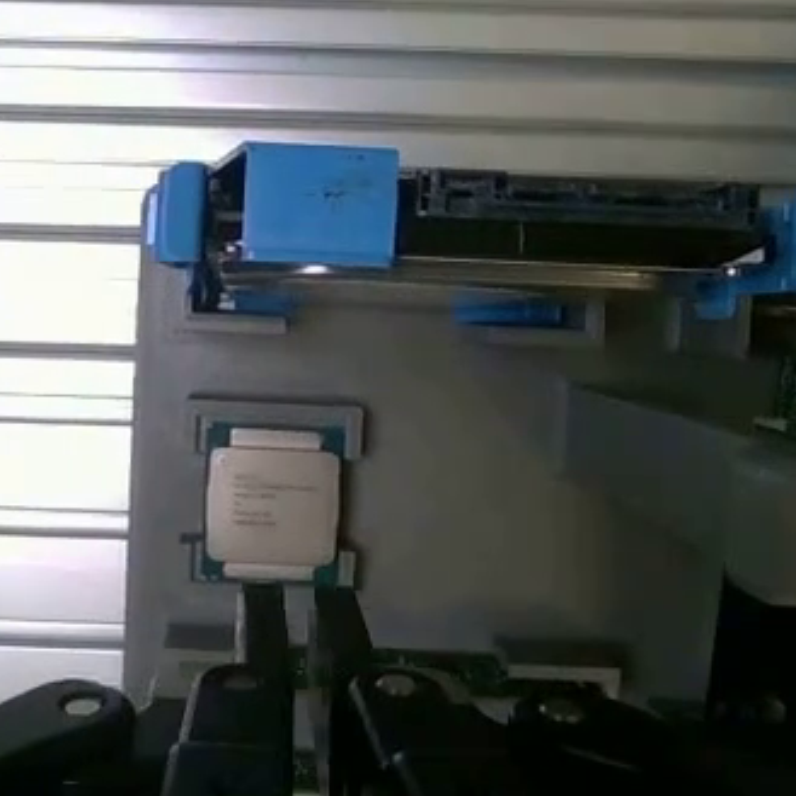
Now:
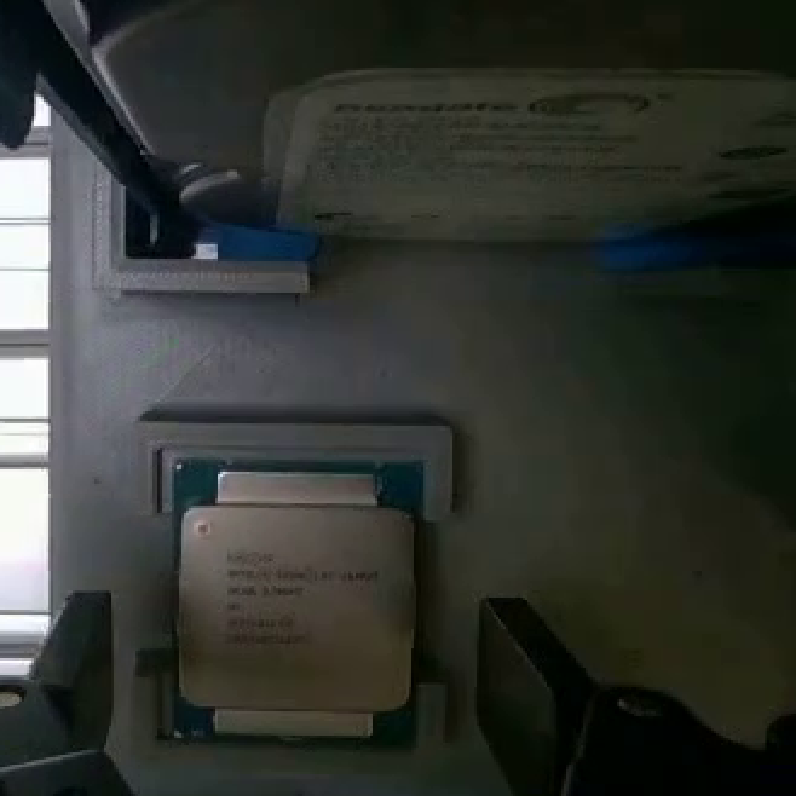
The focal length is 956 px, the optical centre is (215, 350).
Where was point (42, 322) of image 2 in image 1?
[130, 341]
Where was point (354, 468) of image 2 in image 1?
[308, 429]
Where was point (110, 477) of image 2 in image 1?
[168, 431]
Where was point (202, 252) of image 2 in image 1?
[225, 303]
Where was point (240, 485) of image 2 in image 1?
[244, 436]
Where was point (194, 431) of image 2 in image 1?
[219, 406]
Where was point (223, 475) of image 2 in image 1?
[234, 431]
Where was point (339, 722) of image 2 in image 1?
[294, 571]
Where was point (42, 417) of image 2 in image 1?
[128, 396]
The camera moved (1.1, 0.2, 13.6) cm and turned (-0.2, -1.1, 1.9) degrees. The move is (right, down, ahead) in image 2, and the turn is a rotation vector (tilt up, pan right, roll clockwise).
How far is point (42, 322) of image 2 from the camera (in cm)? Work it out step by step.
Same point in image 1: (130, 341)
Lens distortion: small
With the camera's turn undone = (130, 341) rotated by (0.2, 1.1, -1.9) degrees = (148, 340)
Shift in x = 148 - 42 = 106 px
Pixels from centre = 148 - 215 = -67 px
Depth = (focal length · move right - pixels from centre · move ahead) / shift = (956 · 1.1 - (-67) · 13.6) / 106 = (1051.6 - (-911.2)) / 106 = 1962.8 / 106 = 18.5 cm
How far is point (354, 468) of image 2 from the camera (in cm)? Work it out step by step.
Same point in image 1: (308, 429)
Lens distortion: small
With the camera's turn undone = (308, 429) rotated by (0.2, 1.1, -1.9) degrees = (329, 422)
Shift in y = 422 - 468 = -46 px
Pixels from centre = 422 - 350 = 72 px
Depth = (focal length · move down - pixels from centre · move ahead) / shift = (956 · 0.2 - 72 · 13.6) / (-46) = (191.2 - 979.2) / (-46) = -788 / (-46) = 17.1 cm
